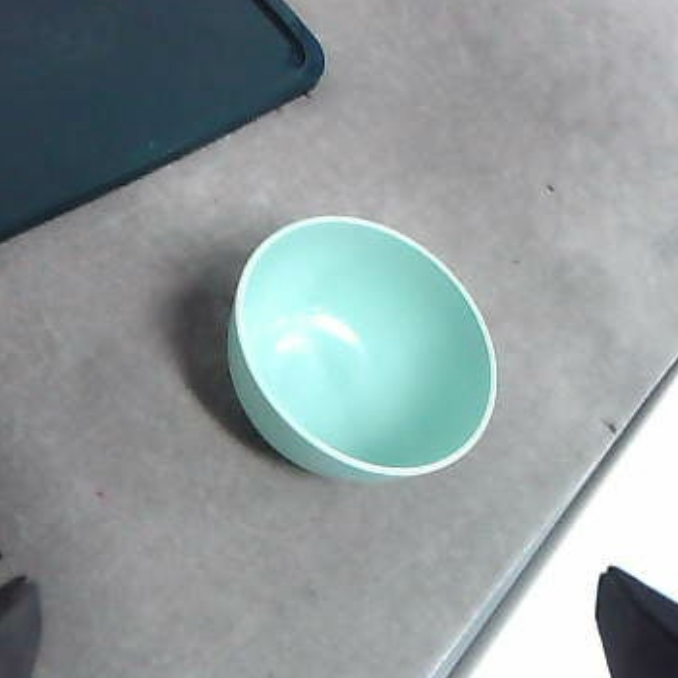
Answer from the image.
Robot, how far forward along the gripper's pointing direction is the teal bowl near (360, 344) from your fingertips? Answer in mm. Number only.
297
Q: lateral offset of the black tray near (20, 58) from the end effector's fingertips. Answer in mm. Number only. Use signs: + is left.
141
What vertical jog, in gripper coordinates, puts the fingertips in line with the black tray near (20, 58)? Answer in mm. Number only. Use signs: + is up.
70
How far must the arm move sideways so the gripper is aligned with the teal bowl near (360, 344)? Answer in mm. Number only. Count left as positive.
-17
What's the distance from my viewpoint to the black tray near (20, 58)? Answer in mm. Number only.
410
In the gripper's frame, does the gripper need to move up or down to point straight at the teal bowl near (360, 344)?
down
